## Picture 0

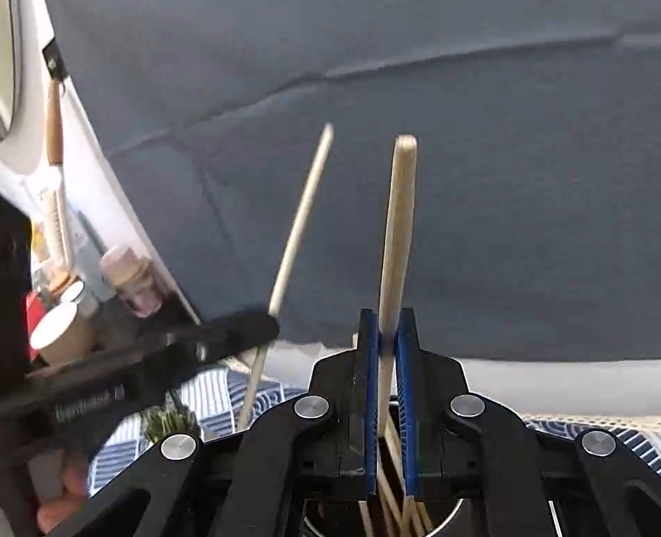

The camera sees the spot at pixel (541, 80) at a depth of 227 millimetres.
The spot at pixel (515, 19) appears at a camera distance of 211 millimetres.
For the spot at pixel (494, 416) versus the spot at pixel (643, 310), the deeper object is the spot at pixel (643, 310).
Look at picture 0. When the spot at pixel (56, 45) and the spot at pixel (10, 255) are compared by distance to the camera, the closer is the spot at pixel (10, 255).
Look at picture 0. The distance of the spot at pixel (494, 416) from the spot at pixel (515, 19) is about 237 millimetres.
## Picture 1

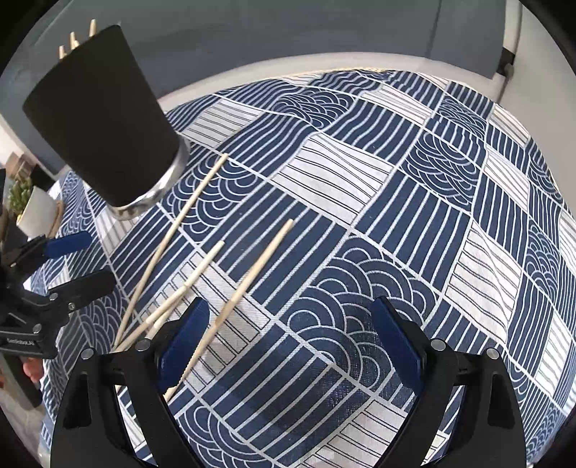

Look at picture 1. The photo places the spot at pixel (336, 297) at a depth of 125 millimetres.
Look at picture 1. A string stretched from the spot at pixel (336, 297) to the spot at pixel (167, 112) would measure 330 millimetres.
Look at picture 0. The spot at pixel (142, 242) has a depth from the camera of 601 millimetres.
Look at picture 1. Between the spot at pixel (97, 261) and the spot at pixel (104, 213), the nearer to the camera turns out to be the spot at pixel (97, 261).
